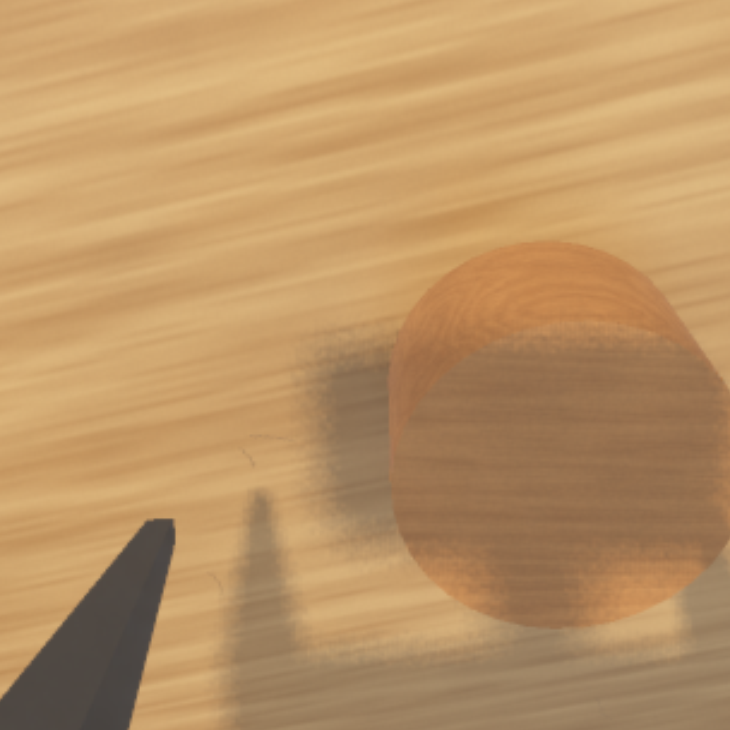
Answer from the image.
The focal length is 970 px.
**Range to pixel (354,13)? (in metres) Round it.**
0.15

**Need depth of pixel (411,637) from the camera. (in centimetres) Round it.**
21

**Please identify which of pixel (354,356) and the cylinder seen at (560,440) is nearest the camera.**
cylinder seen at (560,440)

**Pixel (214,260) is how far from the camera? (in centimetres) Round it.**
17

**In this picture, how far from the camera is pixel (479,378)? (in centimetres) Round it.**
15

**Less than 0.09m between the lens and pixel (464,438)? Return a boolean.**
False

